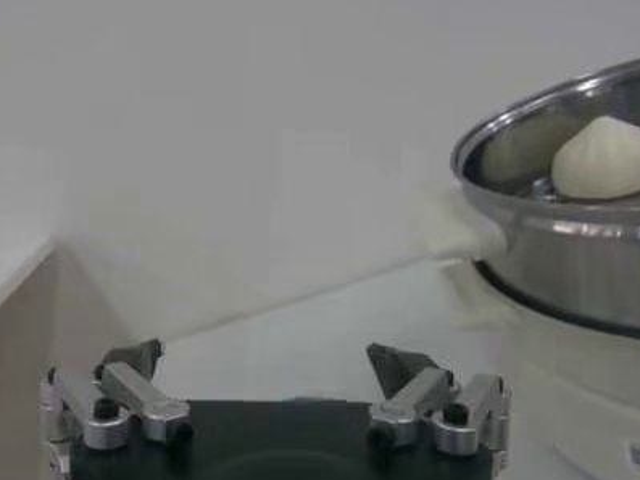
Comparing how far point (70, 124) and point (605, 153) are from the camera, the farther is point (70, 124).
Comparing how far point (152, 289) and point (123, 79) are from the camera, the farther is point (152, 289).
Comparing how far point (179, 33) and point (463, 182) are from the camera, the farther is point (179, 33).
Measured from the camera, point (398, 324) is 0.63 meters away.
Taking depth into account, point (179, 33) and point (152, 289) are 0.34 meters apart.
